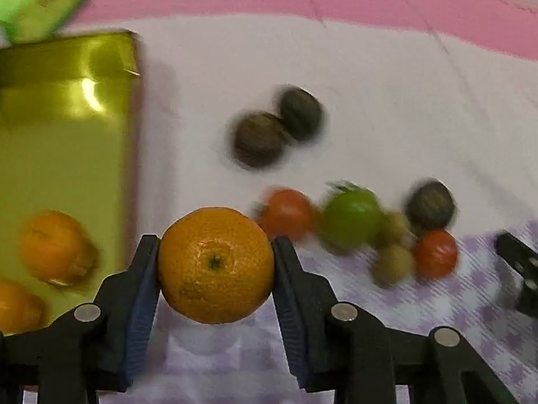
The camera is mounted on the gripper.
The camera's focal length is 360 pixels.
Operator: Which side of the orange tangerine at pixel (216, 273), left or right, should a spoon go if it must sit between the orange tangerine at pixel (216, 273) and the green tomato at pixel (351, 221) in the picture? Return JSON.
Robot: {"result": "right"}
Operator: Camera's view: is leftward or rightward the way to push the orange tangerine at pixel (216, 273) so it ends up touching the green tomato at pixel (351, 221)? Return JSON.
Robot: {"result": "rightward"}
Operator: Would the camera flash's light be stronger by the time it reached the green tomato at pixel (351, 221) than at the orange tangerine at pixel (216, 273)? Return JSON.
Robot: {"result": "no"}
